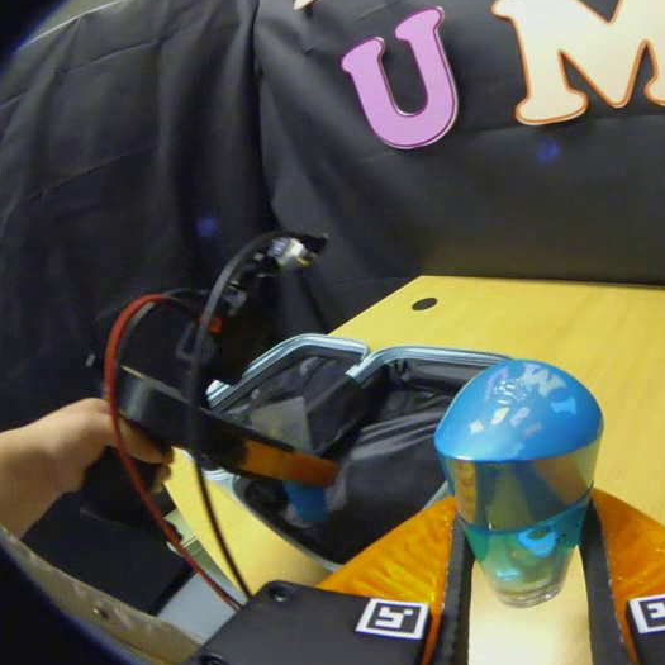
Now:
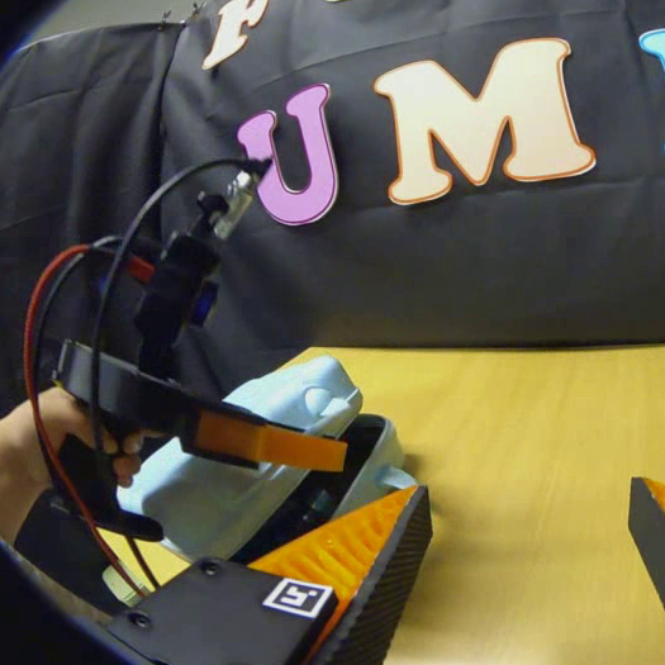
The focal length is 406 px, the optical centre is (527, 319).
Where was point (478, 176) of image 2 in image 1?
[616, 98]
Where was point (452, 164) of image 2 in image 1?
[587, 84]
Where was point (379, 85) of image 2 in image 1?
[498, 8]
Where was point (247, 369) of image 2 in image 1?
[354, 297]
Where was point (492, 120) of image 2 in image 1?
[628, 44]
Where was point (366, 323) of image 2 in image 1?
[486, 254]
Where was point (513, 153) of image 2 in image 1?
[655, 77]
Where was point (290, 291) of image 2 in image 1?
[401, 217]
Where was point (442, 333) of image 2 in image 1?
[570, 267]
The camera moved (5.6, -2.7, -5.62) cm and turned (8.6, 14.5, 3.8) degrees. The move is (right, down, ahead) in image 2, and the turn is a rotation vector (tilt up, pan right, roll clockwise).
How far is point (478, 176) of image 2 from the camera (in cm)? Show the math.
Same point in image 1: (616, 98)
Lens distortion: too large to triangulate
Depth ≈ 67.2 cm
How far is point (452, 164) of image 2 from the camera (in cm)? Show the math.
Same point in image 1: (587, 84)
Lens distortion: too large to triangulate
Depth ≈ 66.6 cm
